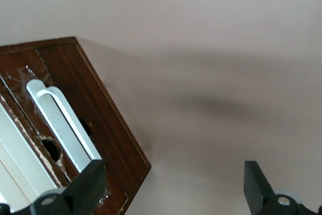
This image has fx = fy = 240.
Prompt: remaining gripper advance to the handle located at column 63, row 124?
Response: 22.7 centimetres

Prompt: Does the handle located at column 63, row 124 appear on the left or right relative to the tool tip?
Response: Left

